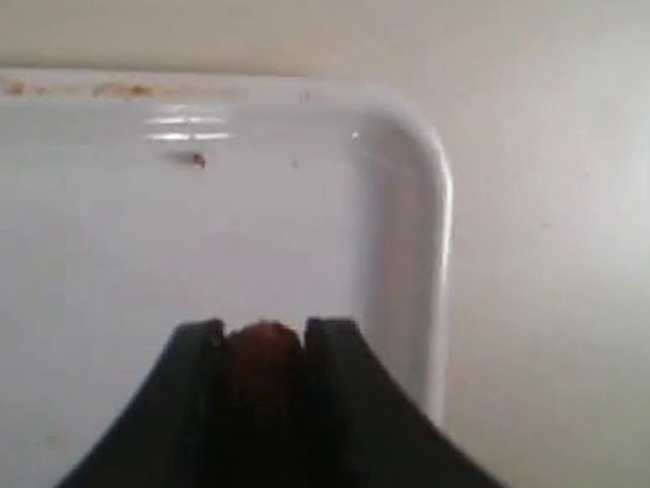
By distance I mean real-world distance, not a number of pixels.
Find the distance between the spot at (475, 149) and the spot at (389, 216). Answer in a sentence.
Measured in 3D, the distance from the spot at (475, 149) to the spot at (389, 216) is 1.4 in.
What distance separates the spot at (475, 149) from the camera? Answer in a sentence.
From the viewpoint of this photo, the spot at (475, 149) is 9.3 in away.
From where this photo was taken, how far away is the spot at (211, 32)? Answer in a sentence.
The distance from the camera to the spot at (211, 32) comes out to 7.4 in.
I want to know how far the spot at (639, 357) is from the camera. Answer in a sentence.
The z-distance from the camera to the spot at (639, 357) is 11.4 in.
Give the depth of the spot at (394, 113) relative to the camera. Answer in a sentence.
The z-distance from the camera to the spot at (394, 113) is 8.3 in.
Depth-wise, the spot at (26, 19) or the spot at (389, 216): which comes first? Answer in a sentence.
From the camera's viewpoint, the closer of the spot at (26, 19) and the spot at (389, 216) is the spot at (26, 19).
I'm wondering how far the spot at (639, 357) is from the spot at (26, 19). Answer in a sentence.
The 3D distance between the spot at (26, 19) and the spot at (639, 357) comes to 8.7 in.
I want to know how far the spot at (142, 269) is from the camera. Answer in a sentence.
In camera coordinates, the spot at (142, 269) has a depth of 7.4 in.
